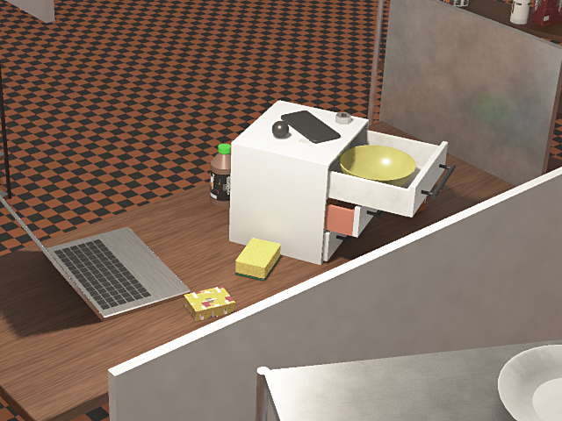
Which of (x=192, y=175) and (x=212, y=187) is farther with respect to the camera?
(x=192, y=175)

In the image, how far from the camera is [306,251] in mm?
2571

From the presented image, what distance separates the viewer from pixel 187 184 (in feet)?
13.618

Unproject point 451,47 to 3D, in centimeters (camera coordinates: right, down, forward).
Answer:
(45.0, -42.9, 297.8)

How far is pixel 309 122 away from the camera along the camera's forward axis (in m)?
2.617

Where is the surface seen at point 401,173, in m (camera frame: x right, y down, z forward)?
(0.274, -0.085, 2.567)

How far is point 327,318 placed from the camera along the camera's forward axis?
6.707 ft

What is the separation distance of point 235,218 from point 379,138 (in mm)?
388

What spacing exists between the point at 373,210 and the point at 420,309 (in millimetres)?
405

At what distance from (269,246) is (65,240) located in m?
0.476

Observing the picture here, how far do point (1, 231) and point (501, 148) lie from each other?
5.767ft

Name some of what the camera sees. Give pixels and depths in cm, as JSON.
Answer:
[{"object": "bowl", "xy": [378, 164], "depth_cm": 260.2}, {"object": "phone", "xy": [310, 126], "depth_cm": 259.7}]

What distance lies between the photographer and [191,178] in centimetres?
419.4

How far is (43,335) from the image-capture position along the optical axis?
2294mm

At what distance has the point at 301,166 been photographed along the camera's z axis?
2475 millimetres

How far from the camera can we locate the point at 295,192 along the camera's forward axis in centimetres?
251.2

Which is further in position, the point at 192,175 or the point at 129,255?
the point at 192,175

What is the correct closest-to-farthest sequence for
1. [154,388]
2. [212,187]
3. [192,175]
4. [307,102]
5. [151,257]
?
[154,388] → [151,257] → [212,187] → [192,175] → [307,102]
